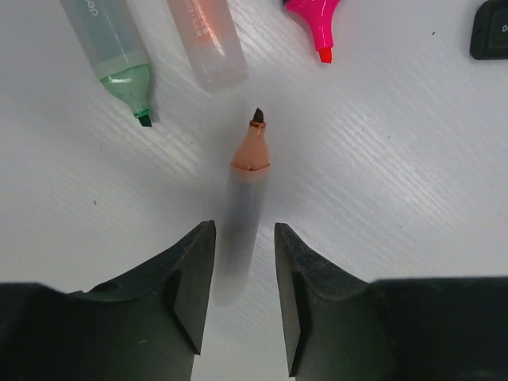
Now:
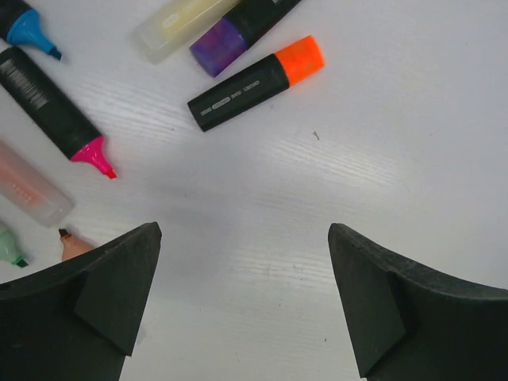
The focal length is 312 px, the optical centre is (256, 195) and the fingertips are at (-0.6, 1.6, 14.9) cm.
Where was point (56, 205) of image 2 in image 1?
[231, 61]
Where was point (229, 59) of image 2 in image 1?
out of view
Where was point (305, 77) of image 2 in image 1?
out of view
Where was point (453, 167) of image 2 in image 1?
out of view
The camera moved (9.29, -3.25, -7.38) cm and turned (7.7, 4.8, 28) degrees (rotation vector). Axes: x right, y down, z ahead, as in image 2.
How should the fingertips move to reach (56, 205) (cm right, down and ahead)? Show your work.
Match in image 1: (231, 61)
Lens distortion: small
Corrected for the turn = (231, 61) rotated by (-7.7, -4.8, -28) degrees = (158, 137)
Disparity in x = 158 − 56 = 102 px
Pixels from centre = 158 − 256 = -98 px
Depth = (focal length × move right − pixels from centre × move ahead) ÷ disparity = (312 × 9.29 − (-98) × (-7.38)) ÷ 102 = (2898.48 − 723.24) ÷ 102 = 2175.24 ÷ 102 = 21.3 cm
Right of the camera ≈ -13.8 cm
Down from the camera ≈ 0.8 cm
Offset = (right, down, depth) − fingertips = (-13.8, 0.8, 21.3) − (-0.6, 1.6, 14.9) = (-13.2, -0.8, 6.4) cm
Would the fingertips close on that exact spot? no
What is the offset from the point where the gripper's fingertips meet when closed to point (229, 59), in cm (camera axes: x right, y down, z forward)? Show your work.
Match in image 1: out of view, so can't triangulate
Estimated depth ≈ 21.6 cm
Right of the camera = (x − centre x) × depth ÷ focal length = (229 − 256) × 21.6 ÷ 312 = -1.9 cm
Down from the camera = (y − centre y) × depth ÷ focal length = (59 − 195) × 21.6 ÷ 312 = -9.4 cm
Offset = (right, down, depth) − fingertips = (-1.9, -9.4, 21.6) − (-0.6, 1.6, 14.9) = (-1.3, -11.0, 6.7) cm
Would the fingertips close on that exact spot? no
